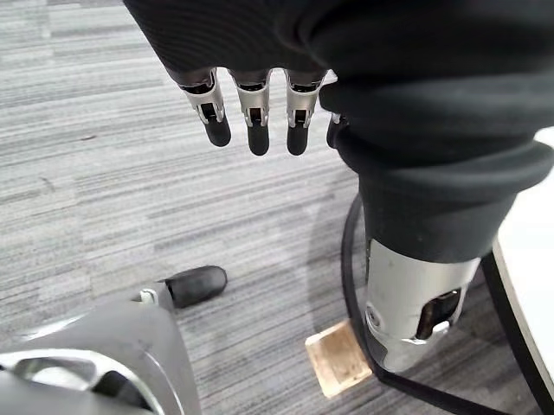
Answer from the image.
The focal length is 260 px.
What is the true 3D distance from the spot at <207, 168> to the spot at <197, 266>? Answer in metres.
0.211 m.
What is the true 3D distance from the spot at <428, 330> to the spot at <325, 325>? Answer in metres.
0.464 m.
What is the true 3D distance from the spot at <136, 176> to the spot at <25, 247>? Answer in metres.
0.217 m.
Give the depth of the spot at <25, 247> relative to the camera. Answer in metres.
0.451 m.
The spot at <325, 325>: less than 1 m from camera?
Yes.
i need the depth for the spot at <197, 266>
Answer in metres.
0.497 m.
